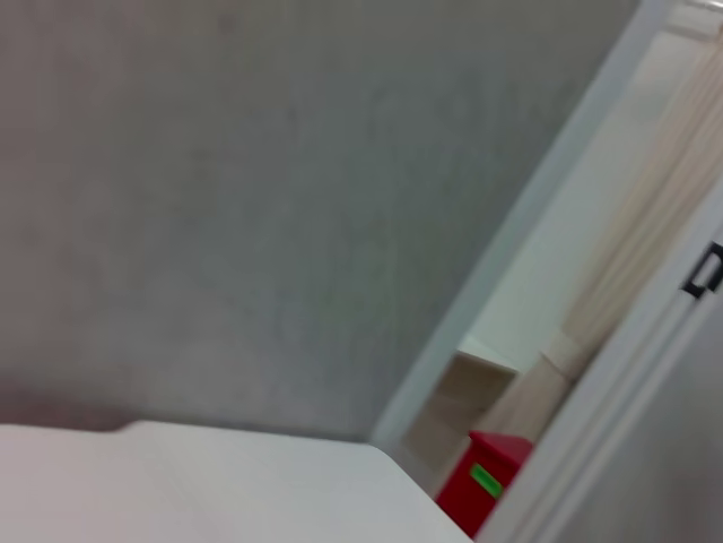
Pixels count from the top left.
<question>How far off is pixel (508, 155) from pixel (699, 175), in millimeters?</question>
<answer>1356 mm</answer>
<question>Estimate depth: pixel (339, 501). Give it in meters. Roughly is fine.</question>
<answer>0.71 m</answer>
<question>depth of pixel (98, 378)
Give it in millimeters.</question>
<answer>583 mm</answer>
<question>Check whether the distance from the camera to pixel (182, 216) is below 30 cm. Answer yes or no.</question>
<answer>no</answer>
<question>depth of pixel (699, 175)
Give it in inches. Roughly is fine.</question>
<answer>74 in</answer>
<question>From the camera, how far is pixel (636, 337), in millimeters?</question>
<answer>1495 mm</answer>
